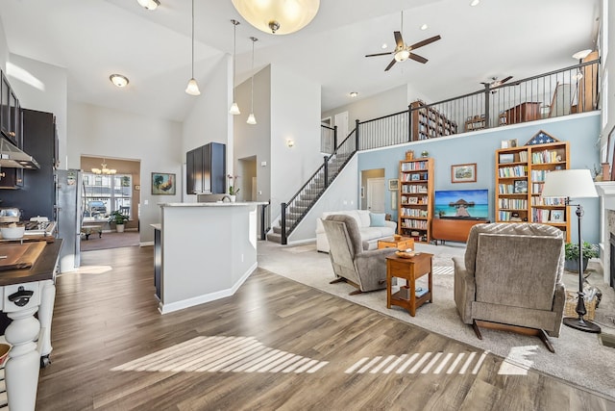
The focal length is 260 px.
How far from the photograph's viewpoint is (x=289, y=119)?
8.08 m

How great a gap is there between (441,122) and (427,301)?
908 centimetres

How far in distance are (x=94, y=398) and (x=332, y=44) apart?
25.5 feet

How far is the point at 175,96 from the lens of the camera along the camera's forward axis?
22.1 ft

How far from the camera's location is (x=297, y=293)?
11.1ft

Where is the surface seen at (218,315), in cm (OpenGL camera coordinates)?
(-95, -117, -275)

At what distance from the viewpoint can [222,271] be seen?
3254 mm

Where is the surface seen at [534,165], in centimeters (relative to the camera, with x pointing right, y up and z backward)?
(489, 87, -556)

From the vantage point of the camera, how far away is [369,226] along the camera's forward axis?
636 cm

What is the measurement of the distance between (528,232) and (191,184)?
6.57 metres

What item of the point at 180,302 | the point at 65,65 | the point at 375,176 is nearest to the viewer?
the point at 180,302

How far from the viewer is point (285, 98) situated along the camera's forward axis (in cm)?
798

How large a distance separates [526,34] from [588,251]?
5.78m

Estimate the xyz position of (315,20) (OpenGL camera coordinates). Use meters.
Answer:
(0.14, 3.08, -4.31)

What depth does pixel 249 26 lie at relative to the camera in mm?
4828

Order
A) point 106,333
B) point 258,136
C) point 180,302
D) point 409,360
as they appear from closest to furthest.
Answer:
point 409,360 < point 106,333 < point 180,302 < point 258,136

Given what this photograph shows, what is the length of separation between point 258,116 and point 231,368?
7.31 metres

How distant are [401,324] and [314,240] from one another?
4.91 meters

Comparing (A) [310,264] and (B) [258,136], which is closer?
(A) [310,264]

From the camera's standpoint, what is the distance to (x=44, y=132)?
388 centimetres

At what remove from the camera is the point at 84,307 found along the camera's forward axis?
294 centimetres

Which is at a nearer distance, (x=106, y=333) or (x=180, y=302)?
(x=106, y=333)

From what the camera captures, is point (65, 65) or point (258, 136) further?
point (258, 136)
